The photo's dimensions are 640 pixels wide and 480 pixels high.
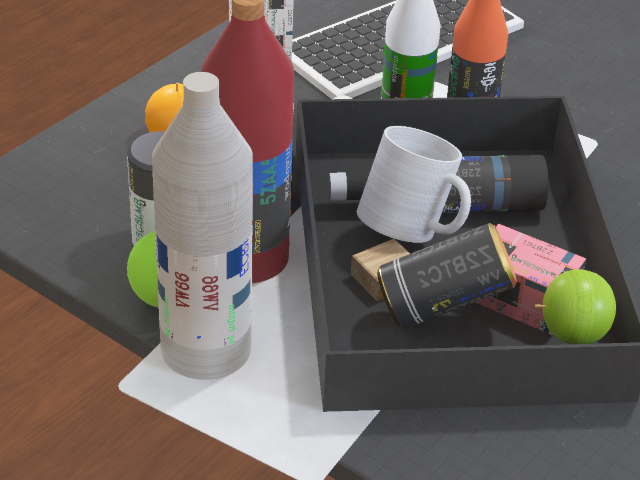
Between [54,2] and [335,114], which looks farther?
[54,2]

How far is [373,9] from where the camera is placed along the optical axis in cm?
192.8

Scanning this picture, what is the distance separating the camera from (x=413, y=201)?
151.0 cm

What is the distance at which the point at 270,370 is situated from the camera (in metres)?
1.443

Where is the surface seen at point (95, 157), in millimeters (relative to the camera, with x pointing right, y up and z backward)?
(-253, 93, -1692)

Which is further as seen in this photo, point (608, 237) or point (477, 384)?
point (608, 237)

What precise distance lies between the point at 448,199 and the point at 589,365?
0.928 feet

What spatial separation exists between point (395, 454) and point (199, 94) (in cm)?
37.7

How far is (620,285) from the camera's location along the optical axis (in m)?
1.463

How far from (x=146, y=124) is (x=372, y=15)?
374 mm

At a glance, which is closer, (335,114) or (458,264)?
(458,264)

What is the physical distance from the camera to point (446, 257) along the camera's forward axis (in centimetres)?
142.8

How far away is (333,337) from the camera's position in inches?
58.13

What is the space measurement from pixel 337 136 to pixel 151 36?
6.466ft

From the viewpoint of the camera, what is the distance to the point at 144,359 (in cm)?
144.8

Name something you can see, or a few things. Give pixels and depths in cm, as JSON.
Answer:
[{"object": "bottle", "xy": [203, 236], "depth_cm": 131.6}, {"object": "can", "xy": [446, 276], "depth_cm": 142.3}]

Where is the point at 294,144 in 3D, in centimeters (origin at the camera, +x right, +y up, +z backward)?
(-2.9, 11.0, -172.4)

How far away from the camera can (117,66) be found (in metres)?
3.479
